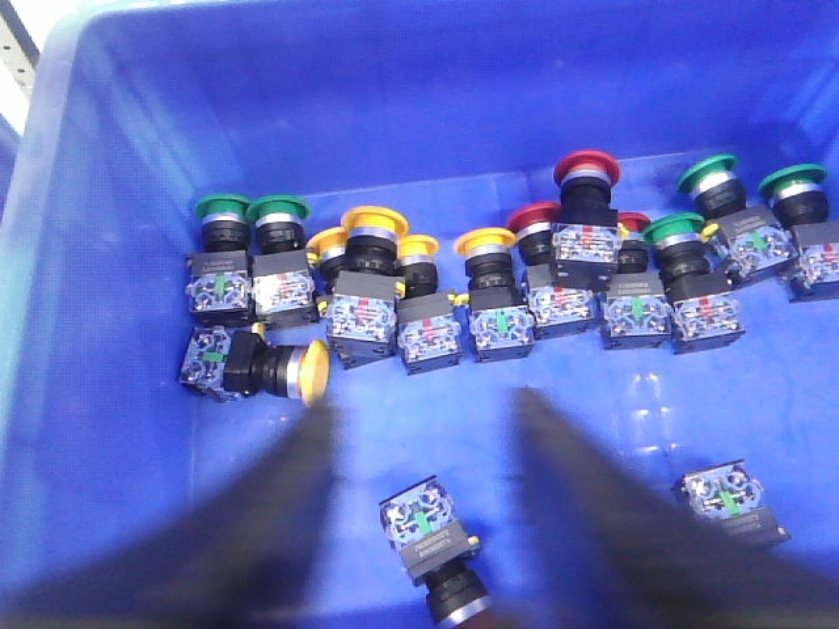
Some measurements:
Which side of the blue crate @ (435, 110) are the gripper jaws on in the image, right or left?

left

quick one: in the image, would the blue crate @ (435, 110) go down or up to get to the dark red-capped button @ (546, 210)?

down

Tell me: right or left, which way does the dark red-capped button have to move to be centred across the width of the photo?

left

